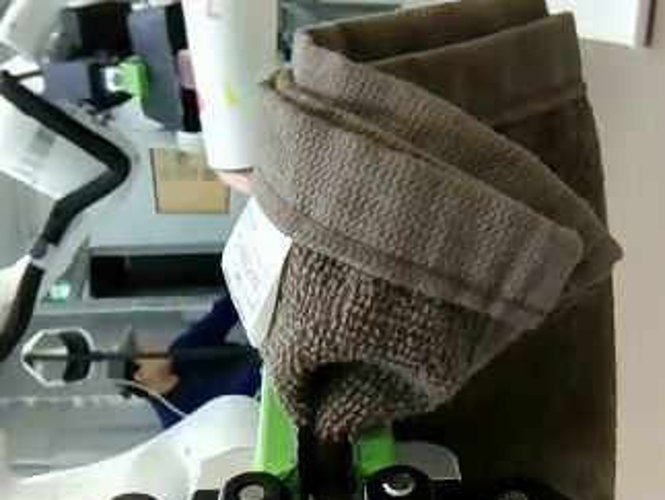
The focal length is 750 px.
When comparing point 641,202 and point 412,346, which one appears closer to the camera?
point 412,346

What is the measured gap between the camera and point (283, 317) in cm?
11.8

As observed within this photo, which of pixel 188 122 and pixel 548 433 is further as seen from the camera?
pixel 188 122

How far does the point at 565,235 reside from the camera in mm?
110

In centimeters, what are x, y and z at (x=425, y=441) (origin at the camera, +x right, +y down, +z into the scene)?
(1.5, 3.2, 12.1)

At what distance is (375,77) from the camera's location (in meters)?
0.12

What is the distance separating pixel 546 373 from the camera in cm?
13.7

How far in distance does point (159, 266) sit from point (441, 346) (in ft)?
18.86

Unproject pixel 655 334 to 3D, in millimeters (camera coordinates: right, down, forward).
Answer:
(175, 48, 381)

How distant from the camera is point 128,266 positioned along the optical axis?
18.623ft

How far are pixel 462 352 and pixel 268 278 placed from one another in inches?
1.28

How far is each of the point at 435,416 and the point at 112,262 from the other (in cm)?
578.1

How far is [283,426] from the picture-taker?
0.393 ft

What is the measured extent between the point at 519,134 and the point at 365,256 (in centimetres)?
4.1

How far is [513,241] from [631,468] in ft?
1.16

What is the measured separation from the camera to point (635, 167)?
15.52 inches

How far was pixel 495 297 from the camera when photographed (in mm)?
111

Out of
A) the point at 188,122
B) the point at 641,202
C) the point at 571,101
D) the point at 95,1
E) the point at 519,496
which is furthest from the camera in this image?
the point at 95,1

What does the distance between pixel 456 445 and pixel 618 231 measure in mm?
319

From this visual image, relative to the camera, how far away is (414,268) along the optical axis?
11.0cm

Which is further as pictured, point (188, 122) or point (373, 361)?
point (188, 122)

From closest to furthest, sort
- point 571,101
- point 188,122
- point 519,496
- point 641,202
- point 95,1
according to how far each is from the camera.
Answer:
point 519,496, point 571,101, point 641,202, point 188,122, point 95,1

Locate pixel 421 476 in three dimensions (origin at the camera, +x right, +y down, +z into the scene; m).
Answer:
(0.013, 0.032, 0.104)
